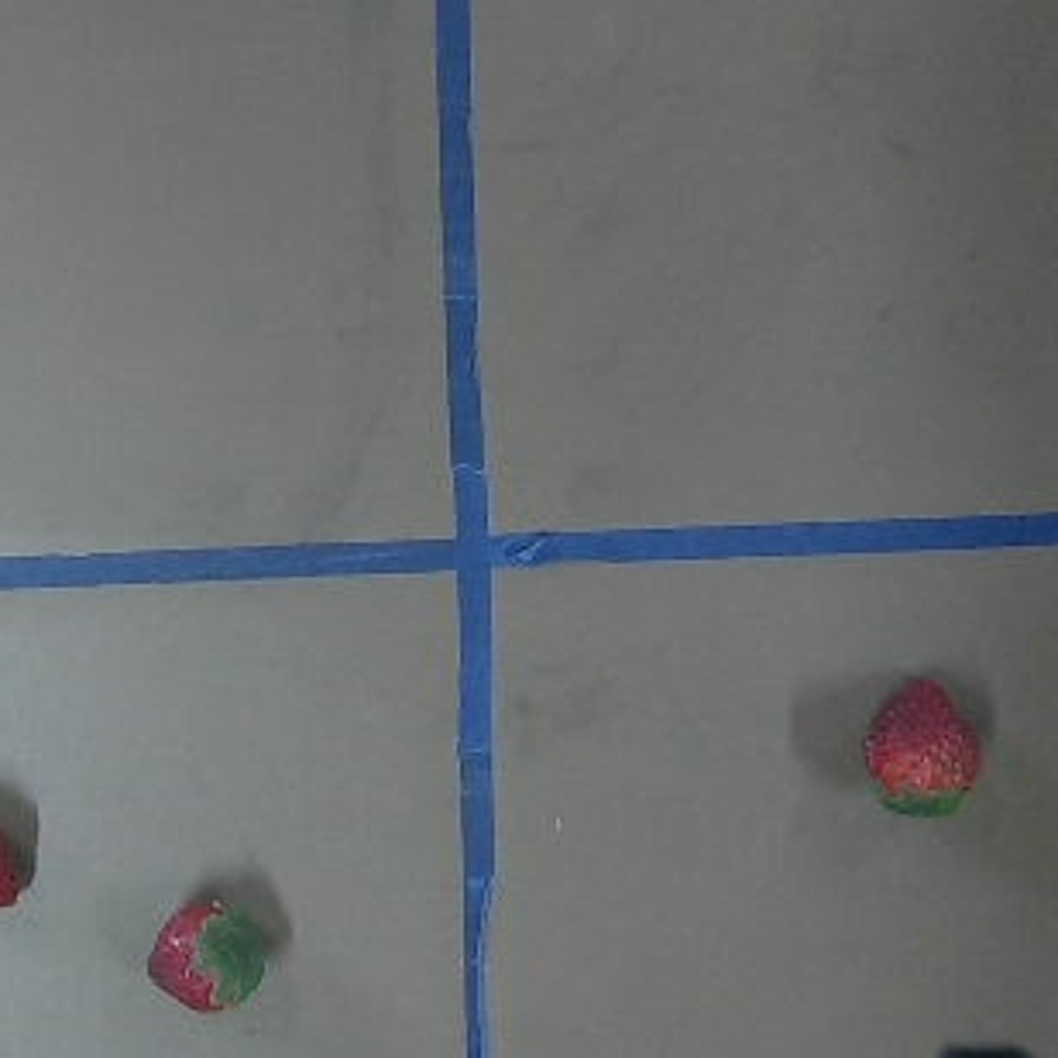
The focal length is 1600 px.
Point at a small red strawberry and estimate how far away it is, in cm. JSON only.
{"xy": [922, 747], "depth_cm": 46.1}
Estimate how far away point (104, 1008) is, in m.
0.498
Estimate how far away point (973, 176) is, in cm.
46.6
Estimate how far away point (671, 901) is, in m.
0.493
